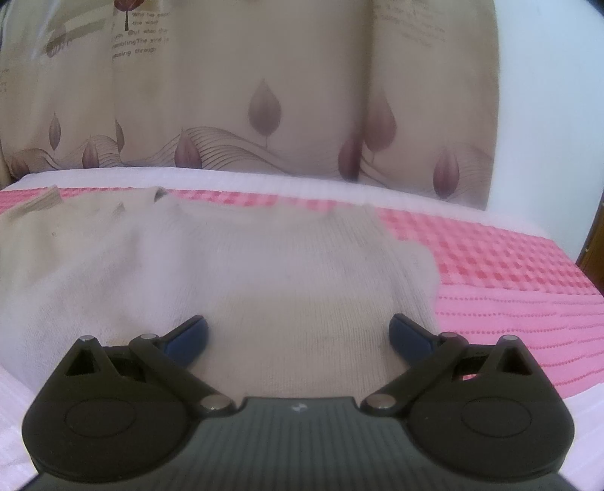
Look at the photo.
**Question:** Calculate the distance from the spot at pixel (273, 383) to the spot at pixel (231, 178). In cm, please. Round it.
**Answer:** 35 centimeters.

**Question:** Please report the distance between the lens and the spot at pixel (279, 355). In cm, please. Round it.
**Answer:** 12 centimeters.

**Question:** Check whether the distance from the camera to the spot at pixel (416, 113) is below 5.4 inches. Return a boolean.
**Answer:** False

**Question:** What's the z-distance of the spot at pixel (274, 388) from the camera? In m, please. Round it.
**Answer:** 0.11 meters.

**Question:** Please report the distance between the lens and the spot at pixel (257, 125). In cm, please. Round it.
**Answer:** 40 centimeters.

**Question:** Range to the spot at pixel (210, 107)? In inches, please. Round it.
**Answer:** 15 inches.

